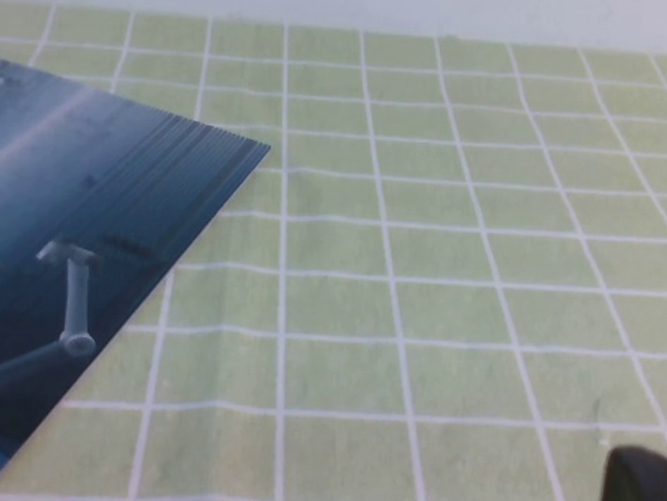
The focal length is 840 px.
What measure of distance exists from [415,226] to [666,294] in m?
0.116

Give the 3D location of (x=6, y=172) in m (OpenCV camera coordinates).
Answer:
(-0.152, -0.036, 0.395)

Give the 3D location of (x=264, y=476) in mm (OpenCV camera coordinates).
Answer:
(-23, 76, 282)

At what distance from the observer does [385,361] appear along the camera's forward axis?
0.330 meters

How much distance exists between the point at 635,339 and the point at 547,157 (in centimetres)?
14.2

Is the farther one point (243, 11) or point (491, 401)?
point (243, 11)

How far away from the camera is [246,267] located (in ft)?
1.202

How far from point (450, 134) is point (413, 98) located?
1.64 inches

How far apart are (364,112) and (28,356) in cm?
24.9

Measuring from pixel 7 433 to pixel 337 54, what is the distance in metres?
0.335

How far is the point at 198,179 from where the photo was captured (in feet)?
1.352

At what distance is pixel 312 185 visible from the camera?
421 millimetres

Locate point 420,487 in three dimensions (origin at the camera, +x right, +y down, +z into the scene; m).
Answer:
(0.030, 0.081, 0.285)

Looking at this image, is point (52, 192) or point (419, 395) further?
point (52, 192)

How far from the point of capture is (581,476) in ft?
0.977

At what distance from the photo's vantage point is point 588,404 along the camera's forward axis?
325 millimetres

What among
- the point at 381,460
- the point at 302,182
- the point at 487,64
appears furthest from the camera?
the point at 487,64

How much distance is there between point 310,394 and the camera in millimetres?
313

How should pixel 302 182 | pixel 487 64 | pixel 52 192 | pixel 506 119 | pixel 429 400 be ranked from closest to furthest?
pixel 429 400 < pixel 52 192 < pixel 302 182 < pixel 506 119 < pixel 487 64

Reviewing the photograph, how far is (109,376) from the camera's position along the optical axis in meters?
0.309

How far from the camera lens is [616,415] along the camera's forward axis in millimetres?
322

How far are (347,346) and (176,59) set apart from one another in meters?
0.250

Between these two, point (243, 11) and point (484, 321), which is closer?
point (484, 321)
